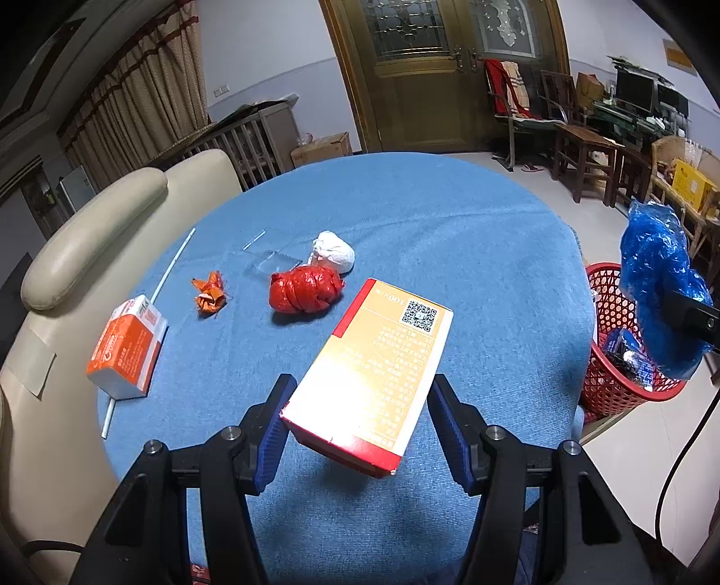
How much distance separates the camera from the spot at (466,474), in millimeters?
61 millimeters
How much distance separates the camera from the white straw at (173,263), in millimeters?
518 millimeters
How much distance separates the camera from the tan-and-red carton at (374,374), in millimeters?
87 millimeters
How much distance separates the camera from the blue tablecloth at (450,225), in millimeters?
360 millimeters
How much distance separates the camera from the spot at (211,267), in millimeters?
447 millimeters
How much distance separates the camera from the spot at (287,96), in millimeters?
1895 millimeters
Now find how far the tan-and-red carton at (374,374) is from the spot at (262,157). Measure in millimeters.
2269 millimeters
